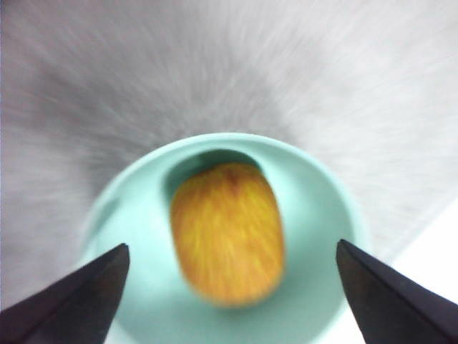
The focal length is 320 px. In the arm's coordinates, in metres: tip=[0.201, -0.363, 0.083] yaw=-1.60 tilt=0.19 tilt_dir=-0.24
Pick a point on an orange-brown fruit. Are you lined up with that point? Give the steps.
Orange-brown fruit: pixel (228, 233)
Where the gripper would land: (235, 232)
Gap right in the picture ~ -0.003 m
Gap up in the picture ~ 0.000 m
Picture right, in the arm's axes = (cos(yaw), sin(yaw)) = (cos(-1.60), sin(-1.60)) = (-0.029, -1.000)
Picture up, in the arm's axes = (-sin(yaw), cos(yaw)) = (1.000, -0.029)
Move = gap right * picture right + gap up * picture up = -0.003 * (-0.029, -1.000) + 0.000 * (1.000, -0.029) = (0.000, 0.003) m
Goal = tip + move = (0.201, -0.363) + (0.000, 0.003) = (0.201, -0.360) m
Length of the move = sqrt(0.000**2 + 0.003**2) = 0.003 m
Lined up (within 0.02 m)? 0.003 < 0.02, so yes
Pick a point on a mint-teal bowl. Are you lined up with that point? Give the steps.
Mint-teal bowl: pixel (315, 275)
Where the gripper would land: (235, 232)
Gap right in the picture ~ 0.049 m
Gap up in the picture ~ -0.045 m
Picture right, in the arm's axes = (cos(yaw), sin(yaw)) = (cos(-1.60), sin(-1.60)) = (-0.029, -1.000)
Picture up, in the arm's axes = (-sin(yaw), cos(yaw)) = (1.000, -0.029)
Move = gap right * picture right + gap up * picture up = 0.049 * (-0.029, -1.000) + (-0.045) * (1.000, -0.029) = (-0.046, -0.048) m
Goal = tip + move = (0.201, -0.363) + (-0.046, -0.048) = (0.155, -0.411) m
Length of the move = sqrt((-0.046)**2 + (-0.048)**2) = 0.066 m
Lined up (within 0.02 m)? 0.066 >= 0.02, so no
